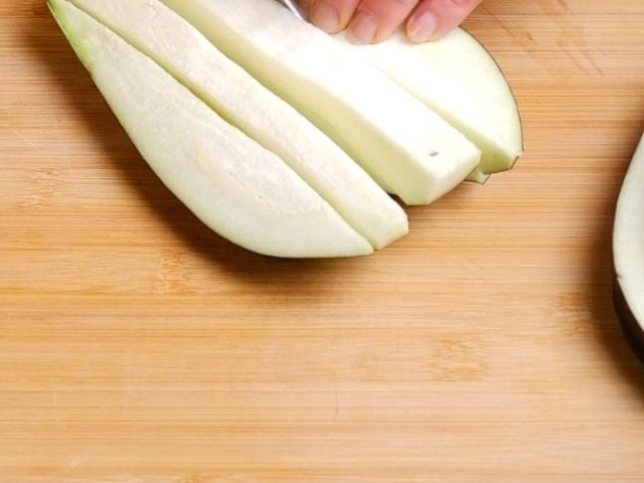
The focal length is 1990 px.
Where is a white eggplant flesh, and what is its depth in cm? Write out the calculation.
Position in the image: (206, 151)
Edge pixels: (48, 2), (352, 255)
Apparent size = sqrt((352 - 48)^2 + (255 - 2)^2) = 396 px
Real size: about 14.3 cm
Depth = focal length * real size / apparent size = 1990 * 14.3 / 396 = 71.9 cm
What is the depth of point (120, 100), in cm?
73.8
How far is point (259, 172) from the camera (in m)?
0.714
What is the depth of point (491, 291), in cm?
70.4
